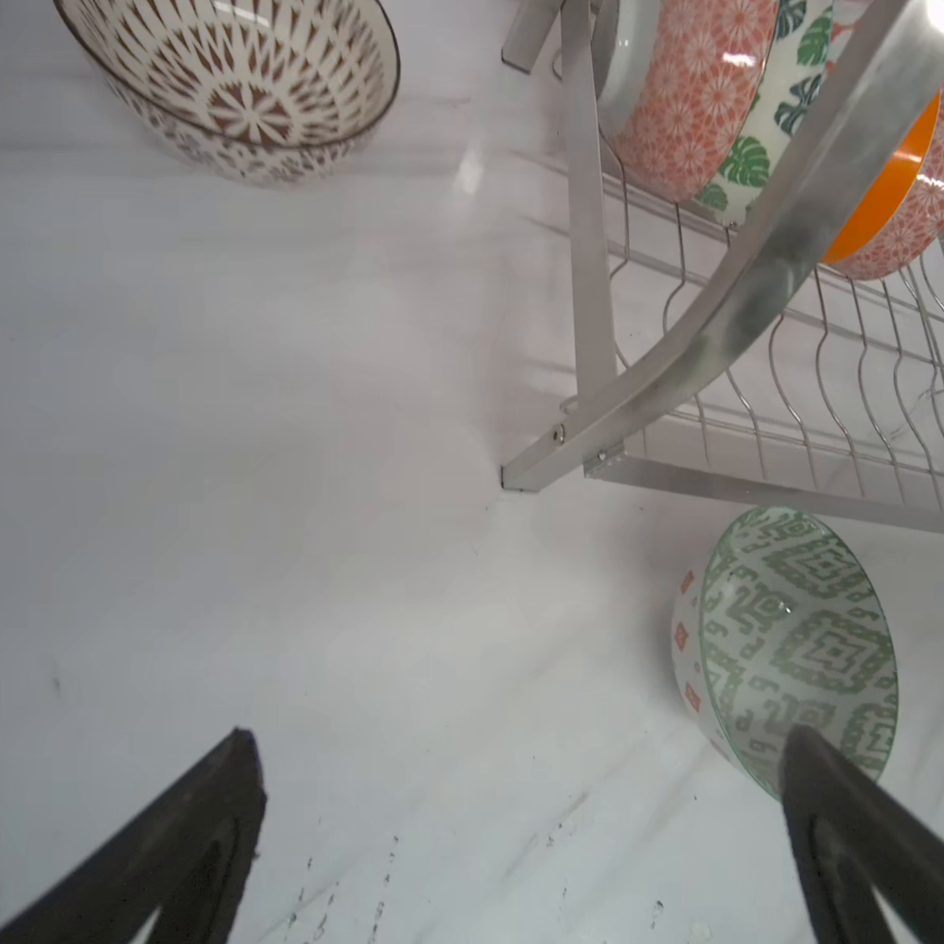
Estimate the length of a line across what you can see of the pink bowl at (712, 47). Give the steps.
Physical size ≈ 4.7 cm
Opposite edges: (649, 71), (749, 109)
Apparent size = √((749 - 649)² + (109 - 71)²) = 107 px
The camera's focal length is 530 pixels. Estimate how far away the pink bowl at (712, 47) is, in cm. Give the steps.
Depth = focal length × physical size / apparent size = 530 × 4.7 / 107 = 23.3 cm
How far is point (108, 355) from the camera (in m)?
0.198
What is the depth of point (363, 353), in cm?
24.1
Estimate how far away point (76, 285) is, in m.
0.200
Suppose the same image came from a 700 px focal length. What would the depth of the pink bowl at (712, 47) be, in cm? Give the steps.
Depth = focal length × physical size / apparent size = 700 × 4.7 / 107 = 30.7 cm
